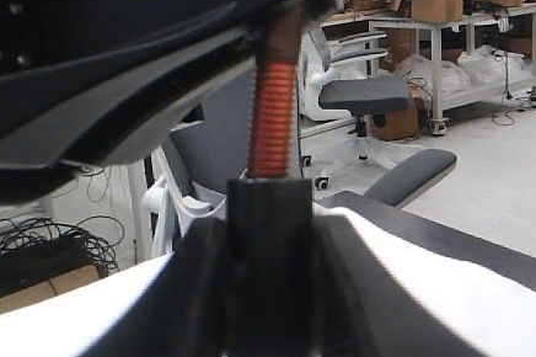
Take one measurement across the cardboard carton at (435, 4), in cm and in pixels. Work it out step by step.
True size ≈ 26.9 cm
Edge pixels: (412, 4), (462, 4)
Size in pixels = 462 − 412 = 50 px
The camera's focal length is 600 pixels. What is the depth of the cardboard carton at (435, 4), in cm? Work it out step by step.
Depth = focal length × true size / size in pixels = 600 × 26.9 / 50 = 322.8 cm
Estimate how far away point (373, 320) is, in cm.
7.9
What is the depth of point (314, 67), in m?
2.838
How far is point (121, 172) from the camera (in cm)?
315.4
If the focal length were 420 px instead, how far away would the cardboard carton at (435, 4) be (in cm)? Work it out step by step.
Depth = focal length × true size / size in pixels = 420 × 26.9 / 50 = 226.0 cm
